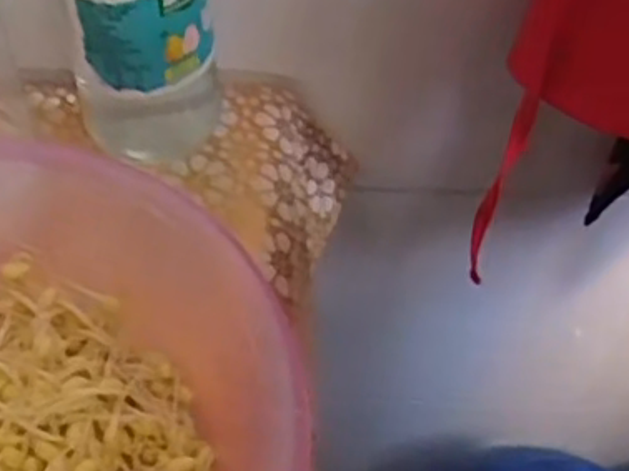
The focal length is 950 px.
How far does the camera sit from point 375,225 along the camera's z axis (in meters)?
0.71

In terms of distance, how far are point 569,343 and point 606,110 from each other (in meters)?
0.39

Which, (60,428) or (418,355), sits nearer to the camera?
(60,428)

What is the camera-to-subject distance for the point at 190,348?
42.4 cm

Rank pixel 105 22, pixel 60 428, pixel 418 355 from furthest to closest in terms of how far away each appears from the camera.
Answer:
pixel 418 355
pixel 105 22
pixel 60 428

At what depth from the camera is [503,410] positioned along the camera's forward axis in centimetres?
91.0

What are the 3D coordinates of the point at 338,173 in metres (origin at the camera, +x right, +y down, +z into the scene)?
(0.015, -0.040, 0.619)

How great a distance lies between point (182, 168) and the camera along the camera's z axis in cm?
52.8

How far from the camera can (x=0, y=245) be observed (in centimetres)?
49.2

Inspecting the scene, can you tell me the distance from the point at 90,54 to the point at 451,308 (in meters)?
0.41

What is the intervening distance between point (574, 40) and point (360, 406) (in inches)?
20.38

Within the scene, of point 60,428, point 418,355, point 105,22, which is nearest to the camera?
point 60,428

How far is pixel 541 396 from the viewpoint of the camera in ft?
2.92

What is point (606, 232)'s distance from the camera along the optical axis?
703mm

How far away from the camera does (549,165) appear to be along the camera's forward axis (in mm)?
637

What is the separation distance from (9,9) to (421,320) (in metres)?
0.42

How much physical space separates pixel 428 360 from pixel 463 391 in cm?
6.9

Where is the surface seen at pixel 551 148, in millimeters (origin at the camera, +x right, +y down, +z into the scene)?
(153, -56, 621)

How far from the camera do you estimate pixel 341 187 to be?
0.62 metres

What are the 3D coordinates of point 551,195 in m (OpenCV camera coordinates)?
(0.164, -0.028, 0.667)

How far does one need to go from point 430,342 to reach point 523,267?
12.4cm
